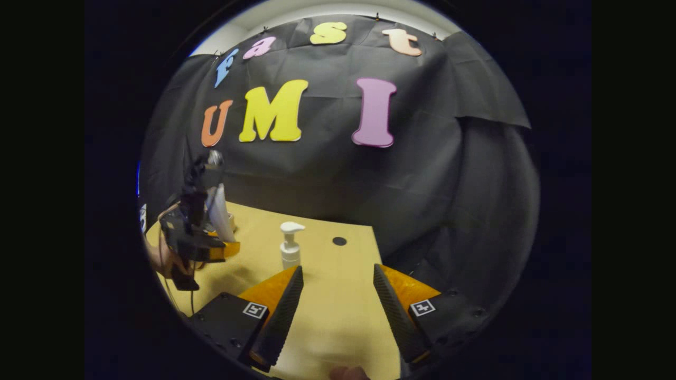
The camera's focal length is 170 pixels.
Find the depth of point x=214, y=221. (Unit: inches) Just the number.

9.4

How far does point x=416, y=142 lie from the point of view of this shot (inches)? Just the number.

26.1

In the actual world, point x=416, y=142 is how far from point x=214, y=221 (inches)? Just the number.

31.1

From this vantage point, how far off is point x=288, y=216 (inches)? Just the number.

29.7

